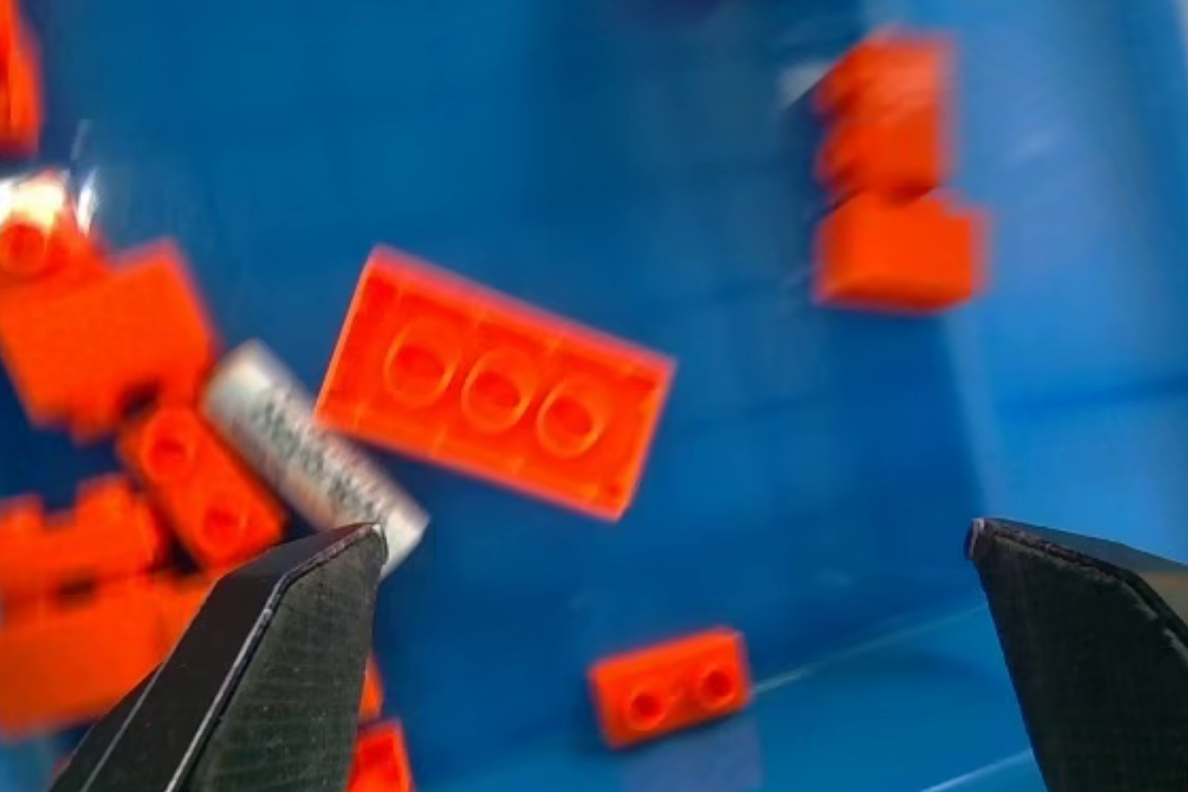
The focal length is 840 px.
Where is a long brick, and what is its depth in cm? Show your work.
Location: (498, 379)
Endpoints: (341, 334), (653, 438)
Span in pixels = √((653 − 341)² + (438 − 334)²) = 329 px
True span ≈ 6.2 cm
Depth = focal length × true span / span in pixels = 840 × 6.2 / 329 = 15.8 cm
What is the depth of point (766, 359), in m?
0.184
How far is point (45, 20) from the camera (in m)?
0.149
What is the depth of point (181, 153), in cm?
15.6
